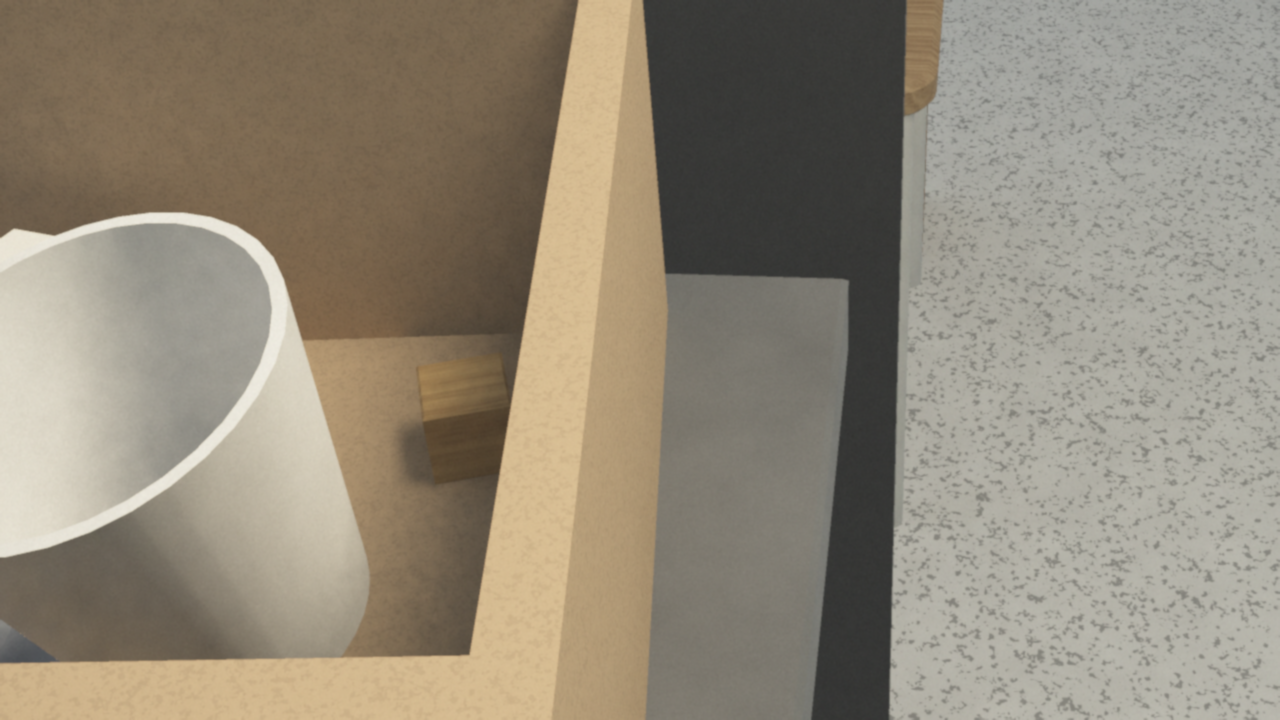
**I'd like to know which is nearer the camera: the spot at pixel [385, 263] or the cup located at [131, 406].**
Between the spot at pixel [385, 263] and the cup located at [131, 406], the one that comes first in depth is the cup located at [131, 406].

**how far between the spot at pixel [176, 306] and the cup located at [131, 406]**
The distance of the spot at pixel [176, 306] from the cup located at [131, 406] is about 1.1 inches.

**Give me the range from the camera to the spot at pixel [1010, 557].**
The distance from the camera to the spot at pixel [1010, 557] is 58.7 inches.

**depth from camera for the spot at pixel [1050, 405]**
The camera is separated from the spot at pixel [1050, 405] by 65.0 inches.

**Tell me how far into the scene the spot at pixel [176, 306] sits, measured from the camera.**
The spot at pixel [176, 306] is at a depth of 13.9 inches.

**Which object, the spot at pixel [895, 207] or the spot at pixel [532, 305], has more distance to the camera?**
Between the spot at pixel [895, 207] and the spot at pixel [532, 305], the greater distance from the camera belongs to the spot at pixel [895, 207].

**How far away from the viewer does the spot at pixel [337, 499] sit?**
From the viewpoint of this photo, the spot at pixel [337, 499] is 13.5 inches away.

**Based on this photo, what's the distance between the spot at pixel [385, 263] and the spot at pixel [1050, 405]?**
distance from the spot at pixel [385, 263] to the spot at pixel [1050, 405] is roughly 49.6 inches

